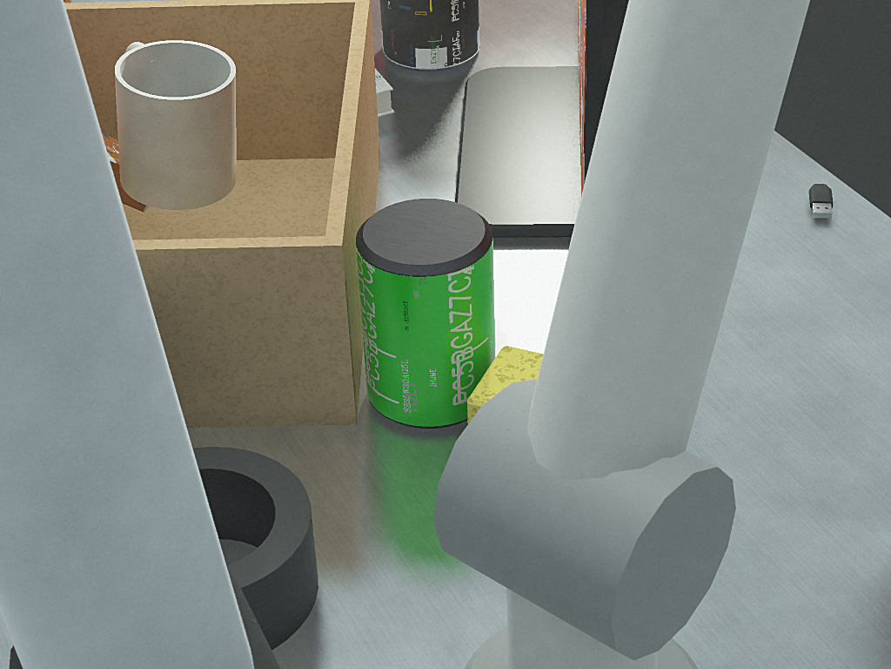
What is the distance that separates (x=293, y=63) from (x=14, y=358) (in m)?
0.73

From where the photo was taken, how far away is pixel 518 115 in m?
1.27

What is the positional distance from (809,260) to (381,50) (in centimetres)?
41.2

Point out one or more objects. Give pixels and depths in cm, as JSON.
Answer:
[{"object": "mug", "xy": [176, 131], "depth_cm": 106.9}, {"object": "can", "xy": [425, 309], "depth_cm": 95.4}]

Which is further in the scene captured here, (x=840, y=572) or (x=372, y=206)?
(x=372, y=206)

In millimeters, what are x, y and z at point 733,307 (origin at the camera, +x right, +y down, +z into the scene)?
(175, -17, 1092)

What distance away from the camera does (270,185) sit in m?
1.22

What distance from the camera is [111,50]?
1201 millimetres

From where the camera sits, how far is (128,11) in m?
1.18

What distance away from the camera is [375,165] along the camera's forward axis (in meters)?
1.20

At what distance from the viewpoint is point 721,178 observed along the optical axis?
2.161 ft

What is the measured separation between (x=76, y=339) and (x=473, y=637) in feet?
1.37

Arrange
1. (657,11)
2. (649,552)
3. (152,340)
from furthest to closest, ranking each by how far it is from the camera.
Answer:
(649,552) > (657,11) > (152,340)

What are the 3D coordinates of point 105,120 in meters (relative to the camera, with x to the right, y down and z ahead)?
(-0.232, -0.146, 1.232)

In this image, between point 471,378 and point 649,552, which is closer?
point 649,552

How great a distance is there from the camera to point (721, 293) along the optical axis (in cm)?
68.7

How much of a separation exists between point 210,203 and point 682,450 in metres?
0.48

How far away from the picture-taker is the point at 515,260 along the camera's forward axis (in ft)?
3.74
